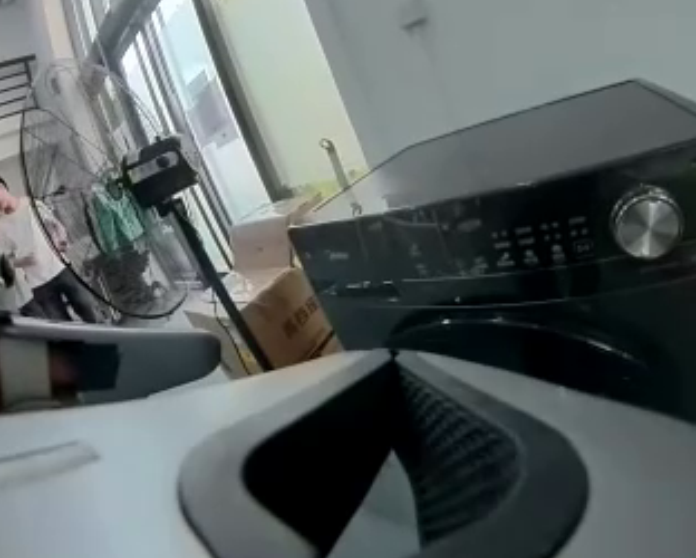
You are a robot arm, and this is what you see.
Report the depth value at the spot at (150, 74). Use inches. 86.0
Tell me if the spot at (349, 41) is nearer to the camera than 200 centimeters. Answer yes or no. yes
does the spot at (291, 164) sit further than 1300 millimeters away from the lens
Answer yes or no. yes
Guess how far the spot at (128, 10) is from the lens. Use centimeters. 186.0
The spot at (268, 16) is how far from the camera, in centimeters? 135.1
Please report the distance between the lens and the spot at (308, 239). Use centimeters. 49.4
